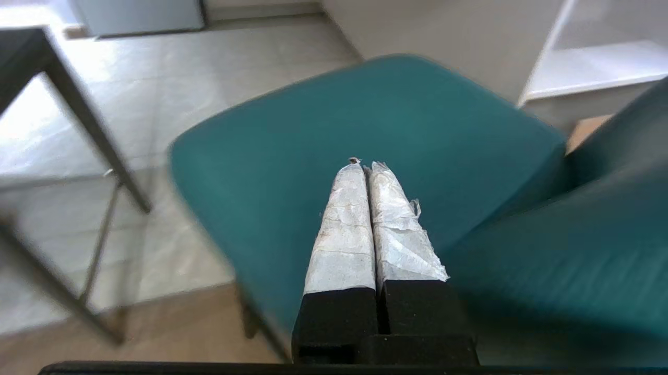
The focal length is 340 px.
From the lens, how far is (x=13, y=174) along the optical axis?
44.55 inches

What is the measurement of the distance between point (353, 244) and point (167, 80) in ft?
5.917

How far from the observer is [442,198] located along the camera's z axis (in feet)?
1.063

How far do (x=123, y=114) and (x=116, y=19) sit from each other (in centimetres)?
84.3

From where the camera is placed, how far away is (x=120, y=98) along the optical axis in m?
1.487

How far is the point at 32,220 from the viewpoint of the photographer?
100.9cm

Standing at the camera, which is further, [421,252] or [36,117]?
[36,117]

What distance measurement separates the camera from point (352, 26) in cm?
165.3

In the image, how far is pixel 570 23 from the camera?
1052 mm

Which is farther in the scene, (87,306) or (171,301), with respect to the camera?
(171,301)

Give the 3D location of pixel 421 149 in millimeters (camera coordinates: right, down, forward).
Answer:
(97, -46, 372)

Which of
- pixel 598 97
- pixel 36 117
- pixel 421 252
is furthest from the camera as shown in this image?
pixel 36 117

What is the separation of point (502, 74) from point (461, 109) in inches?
18.35

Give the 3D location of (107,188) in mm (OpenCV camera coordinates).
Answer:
(-756, -7, 1112)

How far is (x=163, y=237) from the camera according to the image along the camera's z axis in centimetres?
99.4

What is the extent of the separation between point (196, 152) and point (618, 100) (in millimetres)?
1295

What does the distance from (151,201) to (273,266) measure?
966 millimetres

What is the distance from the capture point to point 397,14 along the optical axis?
1.207 meters

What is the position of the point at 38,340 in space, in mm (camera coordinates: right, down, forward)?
(-691, 353, 777)

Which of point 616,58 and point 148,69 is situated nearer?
point 616,58

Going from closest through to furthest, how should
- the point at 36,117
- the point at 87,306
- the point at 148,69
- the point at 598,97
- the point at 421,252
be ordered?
the point at 421,252 → the point at 87,306 → the point at 598,97 → the point at 36,117 → the point at 148,69

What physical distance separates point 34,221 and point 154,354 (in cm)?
61.2

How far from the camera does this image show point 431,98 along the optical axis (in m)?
0.437
